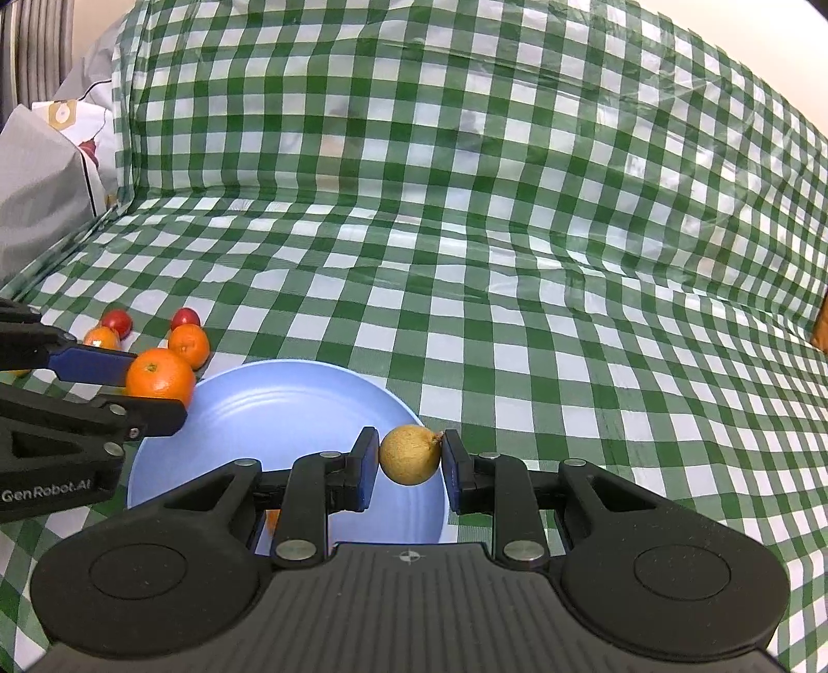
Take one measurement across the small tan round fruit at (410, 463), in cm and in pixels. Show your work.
Physical size ≈ 2.3 cm
Endpoints: (410, 424), (410, 485)
Apparent size = 485 - 424 = 61 px
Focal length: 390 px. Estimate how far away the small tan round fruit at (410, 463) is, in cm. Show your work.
Depth = focal length · physical size / apparent size = 390 · 2.3 / 61 = 14.7 cm
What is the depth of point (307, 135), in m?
0.468
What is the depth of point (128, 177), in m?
0.440
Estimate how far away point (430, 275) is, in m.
0.417
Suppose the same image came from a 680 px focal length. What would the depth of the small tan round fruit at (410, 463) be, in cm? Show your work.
Depth = focal length · physical size / apparent size = 680 · 2.3 / 61 = 25.6 cm
